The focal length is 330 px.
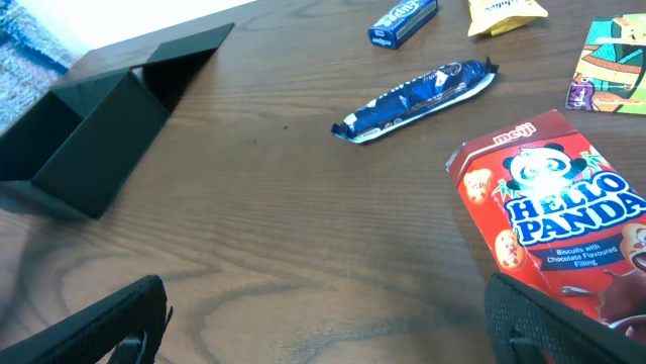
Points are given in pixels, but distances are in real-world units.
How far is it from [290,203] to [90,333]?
0.23 metres

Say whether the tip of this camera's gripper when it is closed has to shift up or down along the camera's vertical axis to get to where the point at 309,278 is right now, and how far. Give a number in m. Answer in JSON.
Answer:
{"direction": "down", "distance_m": 0.037}

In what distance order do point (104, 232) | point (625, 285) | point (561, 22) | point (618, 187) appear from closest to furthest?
point (625, 285) < point (618, 187) < point (561, 22) < point (104, 232)

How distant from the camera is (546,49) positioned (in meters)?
0.29

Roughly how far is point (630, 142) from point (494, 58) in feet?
0.44

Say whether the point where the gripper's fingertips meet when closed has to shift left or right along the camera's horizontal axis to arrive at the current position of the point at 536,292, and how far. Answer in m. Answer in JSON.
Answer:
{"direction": "right", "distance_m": 0.052}

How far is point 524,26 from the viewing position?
0.32 meters

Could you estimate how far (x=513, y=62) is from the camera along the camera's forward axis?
11.51 inches

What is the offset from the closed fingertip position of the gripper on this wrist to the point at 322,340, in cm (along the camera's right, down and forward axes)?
(0.2, 6.8, 11.6)

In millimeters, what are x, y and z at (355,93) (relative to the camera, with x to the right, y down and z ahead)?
(38, -93, 350)

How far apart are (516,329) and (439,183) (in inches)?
6.87

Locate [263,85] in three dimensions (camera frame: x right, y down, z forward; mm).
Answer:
(-74, -125, 432)

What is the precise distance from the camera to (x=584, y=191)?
0.16 metres

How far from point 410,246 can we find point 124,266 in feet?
0.91

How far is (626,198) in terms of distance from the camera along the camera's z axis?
0.15m

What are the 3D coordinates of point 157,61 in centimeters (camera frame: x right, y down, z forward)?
(-30.9, -22.7, 61.9)

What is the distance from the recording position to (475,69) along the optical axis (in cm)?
26.8

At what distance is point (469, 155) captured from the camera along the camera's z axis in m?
0.20

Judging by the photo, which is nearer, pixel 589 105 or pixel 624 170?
pixel 624 170

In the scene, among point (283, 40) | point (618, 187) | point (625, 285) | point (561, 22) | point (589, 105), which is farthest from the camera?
point (283, 40)

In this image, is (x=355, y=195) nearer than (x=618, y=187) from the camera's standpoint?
No

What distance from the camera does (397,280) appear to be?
216mm

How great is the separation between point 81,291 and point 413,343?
12.71 inches

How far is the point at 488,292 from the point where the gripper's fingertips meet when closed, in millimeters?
49

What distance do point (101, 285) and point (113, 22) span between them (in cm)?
76.0

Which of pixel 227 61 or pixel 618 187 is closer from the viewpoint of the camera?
pixel 618 187

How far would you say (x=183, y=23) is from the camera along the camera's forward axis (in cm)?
73.3
